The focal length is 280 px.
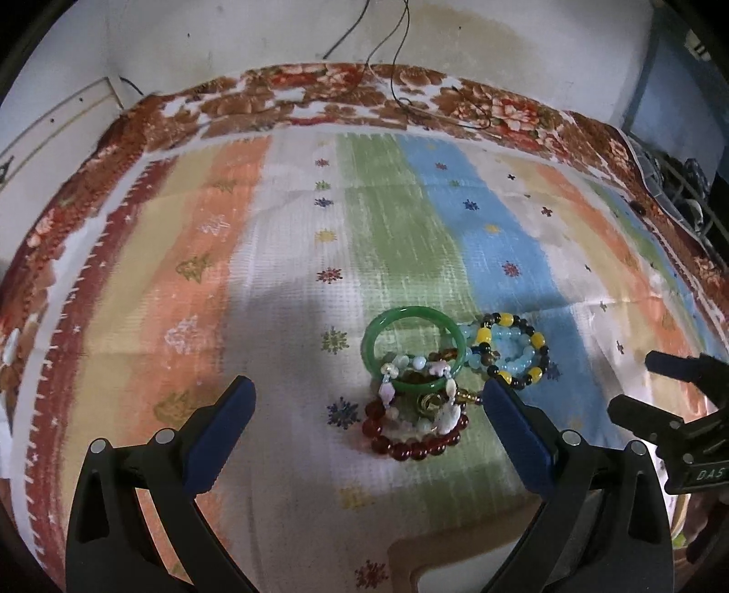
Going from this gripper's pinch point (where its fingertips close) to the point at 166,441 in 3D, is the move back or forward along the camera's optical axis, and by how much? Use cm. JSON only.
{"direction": "back", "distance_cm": 7.2}

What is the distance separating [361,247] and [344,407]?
6.03 inches

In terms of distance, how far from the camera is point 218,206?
294 millimetres

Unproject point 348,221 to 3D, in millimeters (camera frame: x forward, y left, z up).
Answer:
(294, 23, 86)

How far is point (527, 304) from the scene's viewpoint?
0.827 feet

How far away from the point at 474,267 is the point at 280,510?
270 millimetres

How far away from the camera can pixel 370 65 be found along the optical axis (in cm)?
63.8

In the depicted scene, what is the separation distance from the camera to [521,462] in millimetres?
69

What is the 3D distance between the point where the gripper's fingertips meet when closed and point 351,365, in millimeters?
75

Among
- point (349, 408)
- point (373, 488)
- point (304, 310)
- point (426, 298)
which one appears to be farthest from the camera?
point (426, 298)

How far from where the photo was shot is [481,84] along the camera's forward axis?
65.5cm

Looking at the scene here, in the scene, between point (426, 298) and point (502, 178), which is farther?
point (502, 178)

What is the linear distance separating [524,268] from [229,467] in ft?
1.090

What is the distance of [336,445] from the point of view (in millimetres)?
167

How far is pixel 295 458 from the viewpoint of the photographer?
157 millimetres

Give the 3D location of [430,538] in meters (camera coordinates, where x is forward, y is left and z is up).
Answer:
(0.133, -0.040, -0.157)

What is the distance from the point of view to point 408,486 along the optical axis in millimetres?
155

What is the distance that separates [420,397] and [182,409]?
0.577 ft

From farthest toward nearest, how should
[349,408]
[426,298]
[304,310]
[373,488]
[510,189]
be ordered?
[510,189]
[426,298]
[304,310]
[349,408]
[373,488]

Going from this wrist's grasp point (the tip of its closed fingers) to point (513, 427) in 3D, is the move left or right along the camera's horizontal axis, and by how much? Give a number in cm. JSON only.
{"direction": "right", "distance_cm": 4.9}

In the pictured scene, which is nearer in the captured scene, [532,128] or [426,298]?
[426,298]

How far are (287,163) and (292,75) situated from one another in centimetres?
54.7

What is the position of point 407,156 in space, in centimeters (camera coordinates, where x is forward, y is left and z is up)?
(41.0, -6.2, 23.5)

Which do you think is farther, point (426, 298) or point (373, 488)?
point (426, 298)

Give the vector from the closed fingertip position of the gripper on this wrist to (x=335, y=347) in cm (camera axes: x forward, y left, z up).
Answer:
(7.8, 2.6, 0.0)

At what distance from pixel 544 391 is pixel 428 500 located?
136 millimetres

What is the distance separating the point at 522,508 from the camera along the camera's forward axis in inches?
5.62
